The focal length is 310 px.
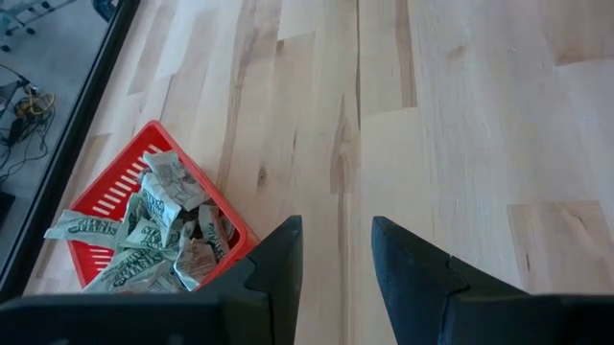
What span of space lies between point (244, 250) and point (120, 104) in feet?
1.062

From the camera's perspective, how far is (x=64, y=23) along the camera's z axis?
2927 millimetres

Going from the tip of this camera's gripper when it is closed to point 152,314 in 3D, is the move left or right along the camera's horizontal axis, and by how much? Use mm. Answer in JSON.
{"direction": "left", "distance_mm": 28}

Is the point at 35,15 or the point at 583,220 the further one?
the point at 35,15

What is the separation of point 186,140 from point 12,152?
2.895 m

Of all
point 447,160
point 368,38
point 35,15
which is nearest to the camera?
point 447,160

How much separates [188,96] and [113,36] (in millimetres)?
217

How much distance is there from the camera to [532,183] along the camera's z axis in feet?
0.587

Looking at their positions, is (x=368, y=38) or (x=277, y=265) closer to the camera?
(x=277, y=265)

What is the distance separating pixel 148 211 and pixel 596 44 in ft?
1.044

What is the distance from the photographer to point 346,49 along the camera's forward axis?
10.95 inches

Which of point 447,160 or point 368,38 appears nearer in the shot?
point 447,160

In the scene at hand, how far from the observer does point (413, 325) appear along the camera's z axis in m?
0.074

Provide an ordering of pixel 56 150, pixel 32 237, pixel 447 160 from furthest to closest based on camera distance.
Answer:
1. pixel 56 150
2. pixel 32 237
3. pixel 447 160

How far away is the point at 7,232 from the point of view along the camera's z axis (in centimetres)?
191.4

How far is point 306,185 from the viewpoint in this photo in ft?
0.783

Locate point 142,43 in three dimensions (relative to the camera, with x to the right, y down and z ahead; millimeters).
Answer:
(-235, -185, 433)

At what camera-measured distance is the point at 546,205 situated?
0.172 m

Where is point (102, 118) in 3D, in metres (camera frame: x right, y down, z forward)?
(-0.267, -0.073, 0.397)

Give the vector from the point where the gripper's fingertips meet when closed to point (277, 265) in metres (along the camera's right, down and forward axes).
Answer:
(-0.017, 0.001, -0.040)

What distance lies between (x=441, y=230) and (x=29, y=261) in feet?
1.345

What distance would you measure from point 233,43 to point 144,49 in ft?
0.536

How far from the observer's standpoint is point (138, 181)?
25.0cm

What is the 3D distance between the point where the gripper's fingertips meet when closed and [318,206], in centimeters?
11.9

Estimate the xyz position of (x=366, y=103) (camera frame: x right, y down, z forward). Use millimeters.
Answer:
(45, -57, 247)

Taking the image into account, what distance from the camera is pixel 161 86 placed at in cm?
37.2

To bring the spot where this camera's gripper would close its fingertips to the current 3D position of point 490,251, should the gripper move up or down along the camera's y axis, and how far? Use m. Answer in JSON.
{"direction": "down", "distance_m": 0.024}
